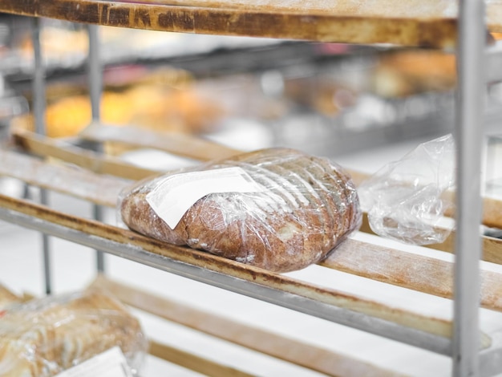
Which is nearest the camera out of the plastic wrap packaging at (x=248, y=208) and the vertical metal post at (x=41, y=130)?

The plastic wrap packaging

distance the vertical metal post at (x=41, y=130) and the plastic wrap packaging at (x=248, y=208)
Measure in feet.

~2.1 ft

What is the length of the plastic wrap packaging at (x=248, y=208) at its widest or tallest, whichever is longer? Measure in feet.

~0.9 ft

